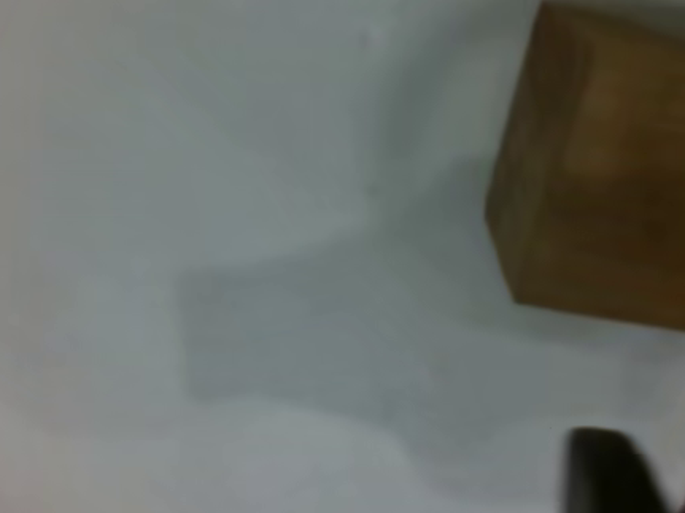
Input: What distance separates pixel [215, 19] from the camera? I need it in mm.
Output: 132
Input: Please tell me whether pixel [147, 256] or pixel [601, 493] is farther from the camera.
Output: pixel [147, 256]
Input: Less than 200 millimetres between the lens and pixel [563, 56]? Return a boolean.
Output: true
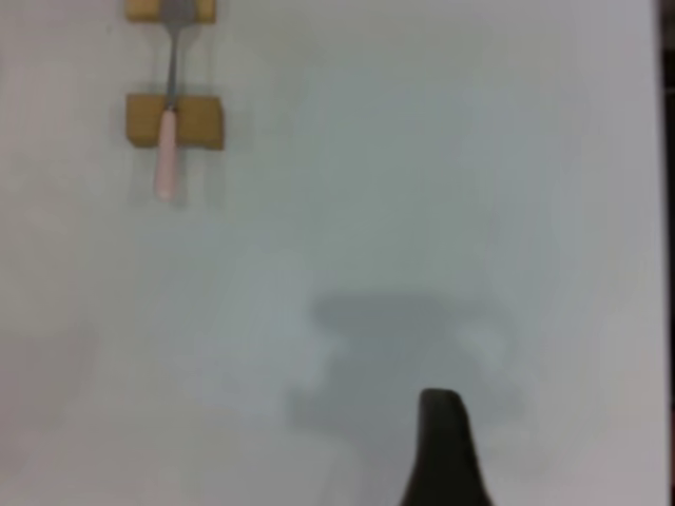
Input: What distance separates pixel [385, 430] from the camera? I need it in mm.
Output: 445
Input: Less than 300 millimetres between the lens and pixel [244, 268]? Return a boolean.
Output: false
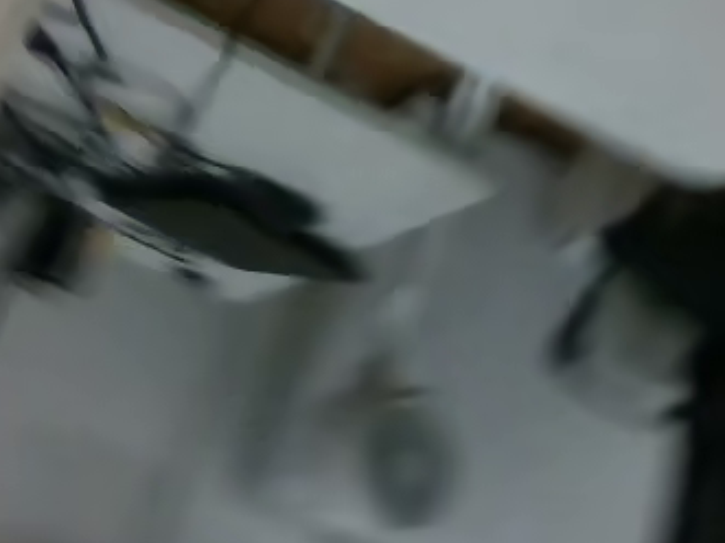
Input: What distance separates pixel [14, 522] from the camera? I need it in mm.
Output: 3378
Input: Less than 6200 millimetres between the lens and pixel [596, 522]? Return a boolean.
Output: true
